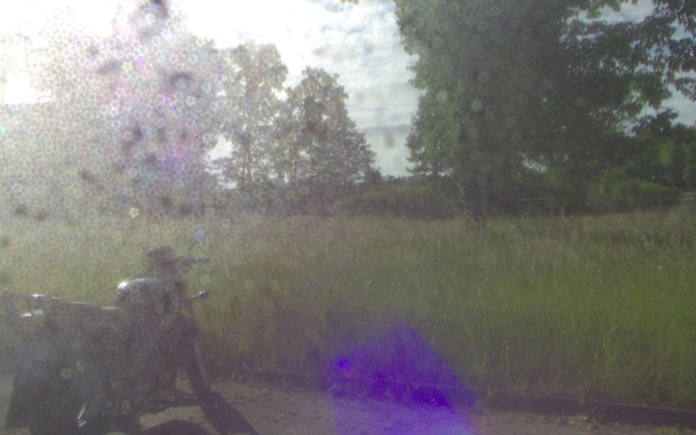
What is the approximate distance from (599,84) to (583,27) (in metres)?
4.82

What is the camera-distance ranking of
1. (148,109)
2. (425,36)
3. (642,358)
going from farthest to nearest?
(148,109)
(425,36)
(642,358)

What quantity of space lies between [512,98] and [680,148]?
10.2 metres

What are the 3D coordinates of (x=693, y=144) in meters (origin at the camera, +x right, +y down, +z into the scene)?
(11.31, -2.35, 28.12)

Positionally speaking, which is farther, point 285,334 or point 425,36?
point 425,36

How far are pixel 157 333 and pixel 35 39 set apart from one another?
54.9 m

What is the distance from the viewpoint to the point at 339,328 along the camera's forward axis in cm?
726

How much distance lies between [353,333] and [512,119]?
49.4 ft

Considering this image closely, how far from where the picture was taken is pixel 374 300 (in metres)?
7.32

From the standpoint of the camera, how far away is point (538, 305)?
6.89 metres

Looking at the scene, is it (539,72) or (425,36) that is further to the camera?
(425,36)

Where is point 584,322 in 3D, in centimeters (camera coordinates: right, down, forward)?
(190, 82, 684)

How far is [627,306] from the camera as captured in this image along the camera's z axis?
7.11m

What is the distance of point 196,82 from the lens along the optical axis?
5790 centimetres

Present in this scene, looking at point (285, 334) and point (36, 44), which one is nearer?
point (285, 334)

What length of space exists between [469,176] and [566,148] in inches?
414

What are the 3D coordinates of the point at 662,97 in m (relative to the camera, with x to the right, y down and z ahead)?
(11.39, -4.25, 30.91)

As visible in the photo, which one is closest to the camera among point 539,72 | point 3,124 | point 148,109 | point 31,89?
point 539,72

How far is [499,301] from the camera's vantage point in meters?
7.00

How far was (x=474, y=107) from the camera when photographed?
21.3 meters

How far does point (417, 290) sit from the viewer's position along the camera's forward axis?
7.61 meters

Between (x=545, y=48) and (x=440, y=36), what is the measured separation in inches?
290

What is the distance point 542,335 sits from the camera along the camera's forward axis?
21.9ft
